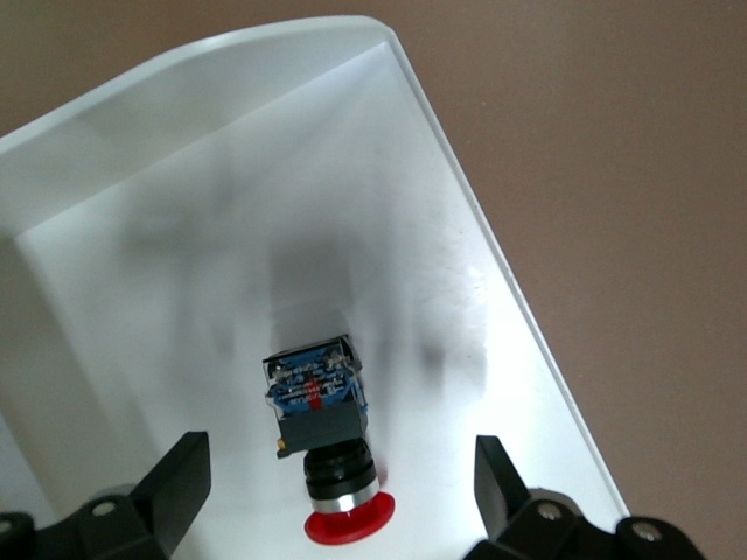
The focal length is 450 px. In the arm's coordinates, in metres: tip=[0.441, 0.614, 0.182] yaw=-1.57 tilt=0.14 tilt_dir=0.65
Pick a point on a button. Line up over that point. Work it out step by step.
Button: at (321, 443)
Going straight down, the gripper lands at: (352, 430)
Error right in the image ≈ -0.013 m
Error up in the image ≈ -0.006 m
Image right, in the arm's axes = (cos(yaw), sin(yaw)) = (cos(-1.57), sin(-1.57)) = (0.001, -1.000)
Image up, in the arm's axes = (-sin(yaw), cos(yaw)) = (1.000, 0.001)
Move = error right × image right + error up × image up = -0.013 × (0.001, -1.000) + (-0.006) × (1.000, 0.001) = (-0.006, 0.013) m
Target = tip + move = (0.441, 0.614) + (-0.006, 0.013) = (0.435, 0.627) m
Length of the move = √((-0.006)² + 0.013²) = 0.014 m
Already lined up (within 0.02 m)? 0.014 < 0.02, so yes
